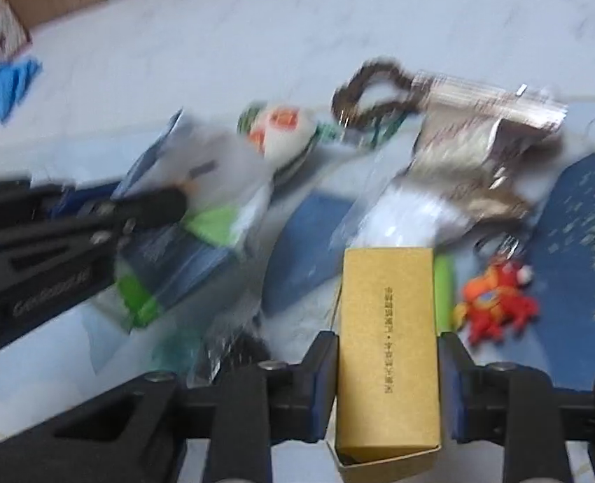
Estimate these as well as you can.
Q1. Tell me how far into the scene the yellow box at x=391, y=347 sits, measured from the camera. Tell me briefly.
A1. Looks like 5.4 inches.

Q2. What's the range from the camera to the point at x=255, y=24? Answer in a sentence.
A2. It's about 20.3 inches away.

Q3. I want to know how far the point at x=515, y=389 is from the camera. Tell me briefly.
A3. 3.4 inches, roughly.

